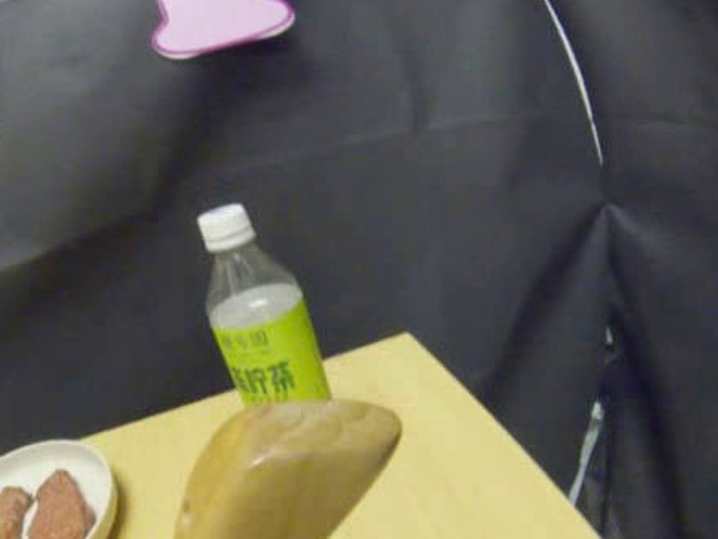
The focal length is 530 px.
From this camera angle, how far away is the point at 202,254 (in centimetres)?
60.2

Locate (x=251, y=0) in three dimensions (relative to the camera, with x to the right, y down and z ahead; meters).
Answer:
(-0.096, -0.387, 0.557)

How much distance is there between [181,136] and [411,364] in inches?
15.06

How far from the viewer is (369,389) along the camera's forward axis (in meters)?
0.438

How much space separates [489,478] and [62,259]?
1.713 feet

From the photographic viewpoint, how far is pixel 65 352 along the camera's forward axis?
1.834 feet

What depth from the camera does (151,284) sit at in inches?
23.10

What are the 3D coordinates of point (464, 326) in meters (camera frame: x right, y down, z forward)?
(0.146, 0.081, 0.699)

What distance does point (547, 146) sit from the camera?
0.672 m

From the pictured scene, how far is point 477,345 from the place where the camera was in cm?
70.9

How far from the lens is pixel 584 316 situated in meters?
0.749

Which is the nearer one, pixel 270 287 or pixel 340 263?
pixel 270 287

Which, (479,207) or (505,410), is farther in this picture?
(505,410)

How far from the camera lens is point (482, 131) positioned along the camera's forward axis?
0.651m

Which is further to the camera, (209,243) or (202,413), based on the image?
(202,413)

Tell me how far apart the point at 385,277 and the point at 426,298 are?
64mm

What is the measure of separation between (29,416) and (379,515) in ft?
1.680

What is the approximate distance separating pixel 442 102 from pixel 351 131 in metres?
0.131

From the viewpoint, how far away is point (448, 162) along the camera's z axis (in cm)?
65.2

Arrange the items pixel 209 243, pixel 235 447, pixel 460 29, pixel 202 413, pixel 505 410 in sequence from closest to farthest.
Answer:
pixel 235 447 < pixel 209 243 < pixel 202 413 < pixel 460 29 < pixel 505 410

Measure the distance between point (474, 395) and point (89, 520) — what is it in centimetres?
55.9

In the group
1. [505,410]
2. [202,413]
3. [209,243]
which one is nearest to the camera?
[209,243]

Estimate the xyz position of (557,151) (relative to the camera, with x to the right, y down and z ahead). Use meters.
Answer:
(0.285, -0.199, 0.677)
